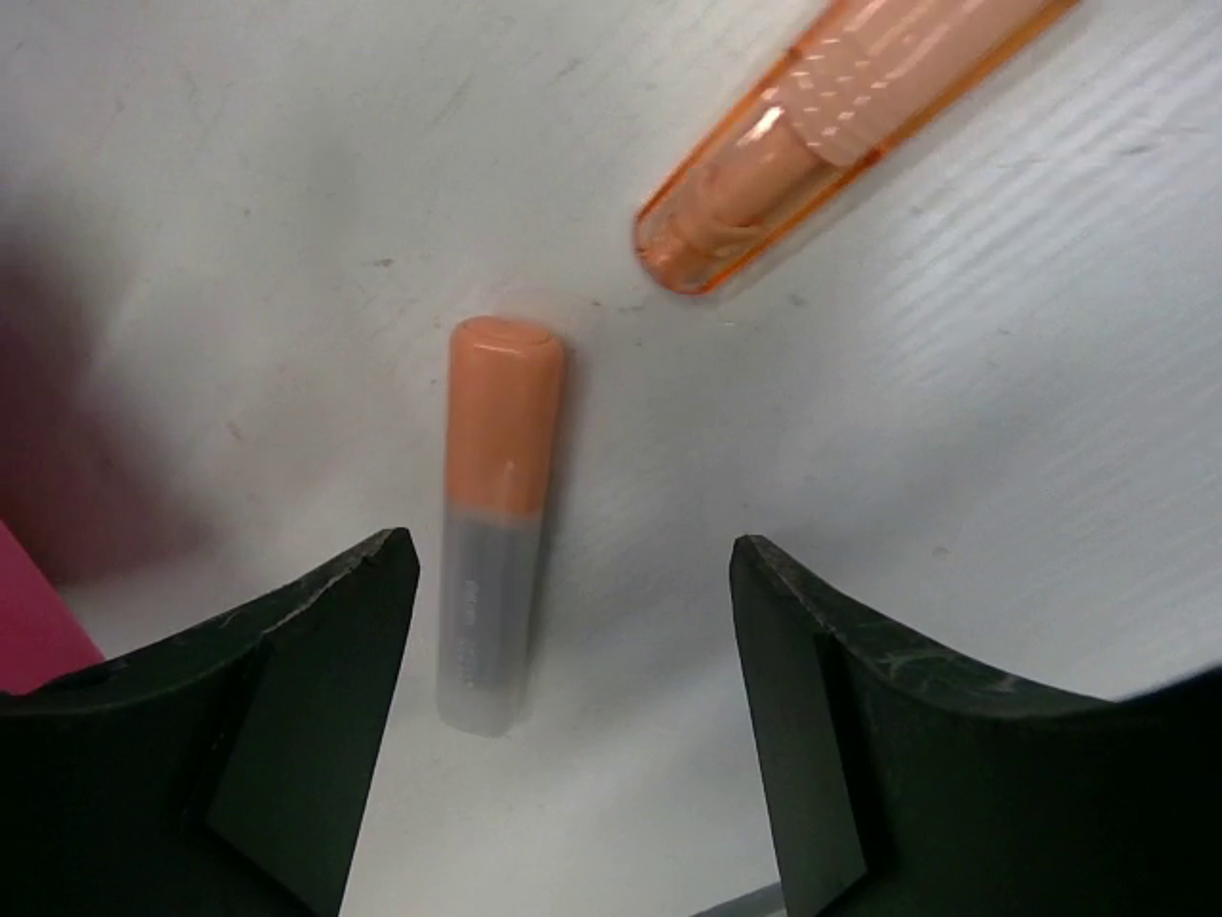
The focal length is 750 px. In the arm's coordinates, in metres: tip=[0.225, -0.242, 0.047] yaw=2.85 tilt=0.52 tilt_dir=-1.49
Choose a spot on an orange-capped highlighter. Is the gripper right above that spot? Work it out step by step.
Orange-capped highlighter: at (875, 67)
Where the gripper would land: (603, 483)
Offset right in the picture ~ 0.048 m
Offset up in the picture ~ 0.086 m
Picture right, in the arm's axes = (cos(yaw), sin(yaw)) = (cos(2.85), sin(2.85)) = (-0.958, 0.287)
Picture up, in the arm's axes = (-sin(yaw), cos(yaw)) = (-0.287, -0.958)
Move = offset right * picture right + offset up * picture up = 0.048 * (-0.958, 0.287) + 0.086 * (-0.287, -0.958) = (-0.071, -0.069) m
Target = tip + move = (0.225, -0.242) + (-0.071, -0.069) = (0.154, -0.311) m
Distance to move = sqrt((-0.071)**2 + (-0.069)**2) = 0.099 m
Lined up (within 0.02 m)? 0.099 >= 0.02, so no
